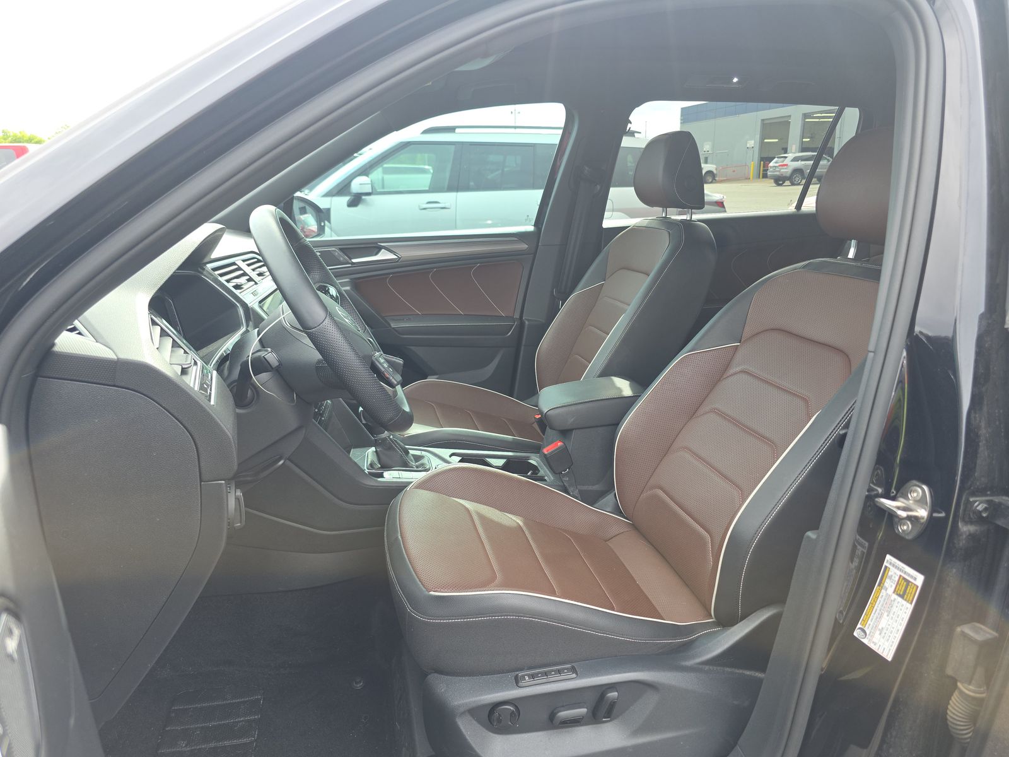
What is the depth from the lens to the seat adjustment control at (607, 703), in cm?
91.9
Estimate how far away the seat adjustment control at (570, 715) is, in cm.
90.9
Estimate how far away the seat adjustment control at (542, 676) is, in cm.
89.9
